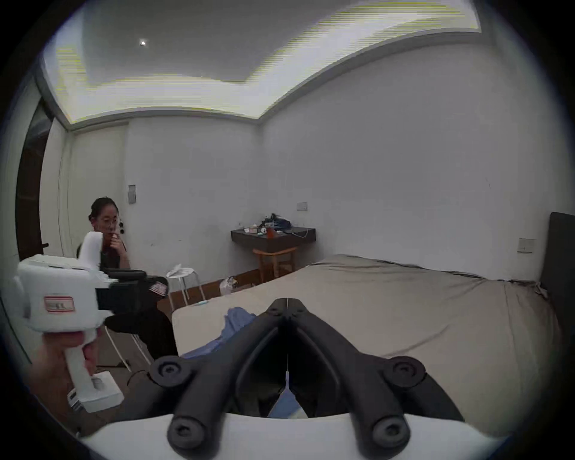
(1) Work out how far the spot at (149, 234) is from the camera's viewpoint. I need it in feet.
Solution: about 5.0 feet
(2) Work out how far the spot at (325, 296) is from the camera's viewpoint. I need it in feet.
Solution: about 2.9 feet
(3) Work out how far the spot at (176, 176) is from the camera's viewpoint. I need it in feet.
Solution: about 5.5 feet
